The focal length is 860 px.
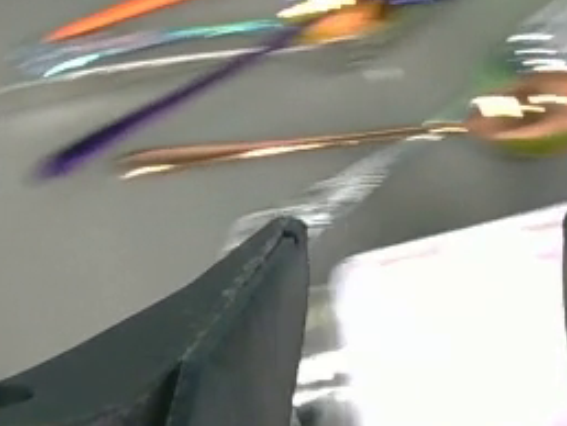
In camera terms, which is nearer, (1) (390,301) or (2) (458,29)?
(1) (390,301)

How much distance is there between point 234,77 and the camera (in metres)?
0.39

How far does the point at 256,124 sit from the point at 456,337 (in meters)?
0.14

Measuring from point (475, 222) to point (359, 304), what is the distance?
0.10 metres

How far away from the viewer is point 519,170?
15.08 inches

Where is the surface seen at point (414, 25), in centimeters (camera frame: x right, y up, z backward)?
(6.1, 8.8, -39.5)

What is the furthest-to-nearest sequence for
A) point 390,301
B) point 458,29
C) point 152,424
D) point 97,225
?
point 458,29 > point 97,225 > point 390,301 > point 152,424

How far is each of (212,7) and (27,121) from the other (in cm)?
9.3

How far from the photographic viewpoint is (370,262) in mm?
302

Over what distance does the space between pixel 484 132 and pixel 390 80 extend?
5.0 centimetres

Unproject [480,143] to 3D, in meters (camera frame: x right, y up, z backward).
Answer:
(0.090, 0.031, -0.385)

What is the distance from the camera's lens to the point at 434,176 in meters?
0.38

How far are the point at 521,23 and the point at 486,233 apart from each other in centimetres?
14.6

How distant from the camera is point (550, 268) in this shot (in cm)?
29.5

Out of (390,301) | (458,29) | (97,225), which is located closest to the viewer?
(390,301)

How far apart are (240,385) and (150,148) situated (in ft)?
0.93

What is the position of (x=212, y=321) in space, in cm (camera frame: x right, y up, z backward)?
(-0.8, -1.2, -10.1)

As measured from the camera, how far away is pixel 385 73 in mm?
390

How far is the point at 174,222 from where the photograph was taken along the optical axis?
0.37m

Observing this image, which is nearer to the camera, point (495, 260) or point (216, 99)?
point (495, 260)

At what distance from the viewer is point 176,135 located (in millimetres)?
381

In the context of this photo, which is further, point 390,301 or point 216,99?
point 216,99

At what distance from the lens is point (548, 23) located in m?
0.40
